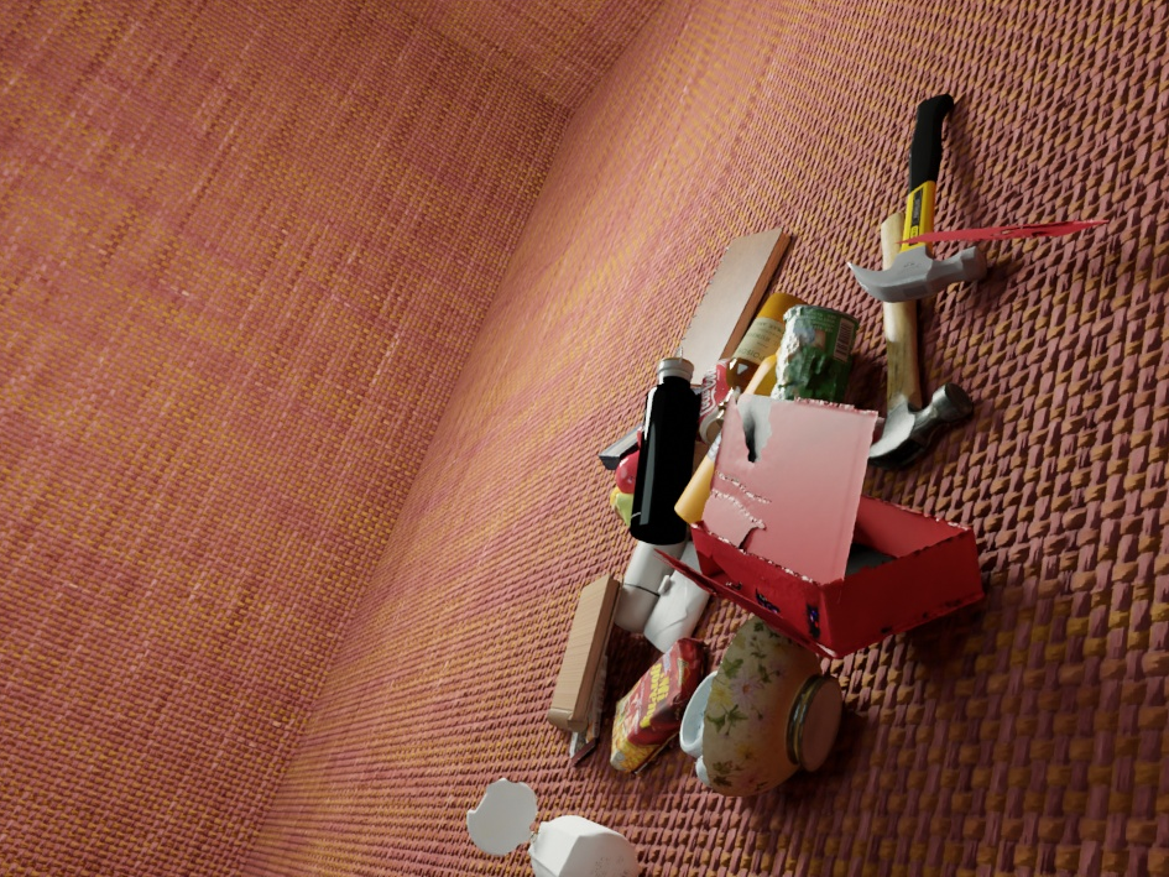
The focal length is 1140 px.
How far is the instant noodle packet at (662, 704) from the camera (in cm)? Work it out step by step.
Opposite edges: (706, 652), (608, 760)
Physical size across the view: about 14.3 cm
Size in pixels = sqrt((706 - 608)^2 + (760 - 652)^2) = 146 px
Depth = focal length * physical size / size in pixels = 1140 * 14.3 / 146 = 111.7 cm
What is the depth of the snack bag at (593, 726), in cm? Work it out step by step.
Opposite edges: (608, 663), (571, 763)
Physical size across the view: about 12.3 cm
Size in pixels = sqrt((608 - 571)^2 + (763 - 663)^2) = 107 px
Depth = focal length * physical size / size in pixels = 1140 * 12.3 / 107 = 131.0 cm
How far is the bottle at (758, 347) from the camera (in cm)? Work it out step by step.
Opposite edges: (789, 294), (732, 390)
Physical size across the view: about 12.0 cm
Size in pixels = sqrt((789 - 732)^2 + (390 - 294)^2) = 112 px
Depth = focal length * physical size / size in pixels = 1140 * 12.0 / 112 = 122.1 cm
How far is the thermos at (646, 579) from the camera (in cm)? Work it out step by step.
Opposite edges: (639, 453), (646, 639)
Physical size across the view: about 20.9 cm
Size in pixels = sqrt((646 - 639)^2 + (639 - 453)^2) = 186 px
Depth = focal length * physical size / size in pixels = 1140 * 20.9 / 186 = 128.1 cm
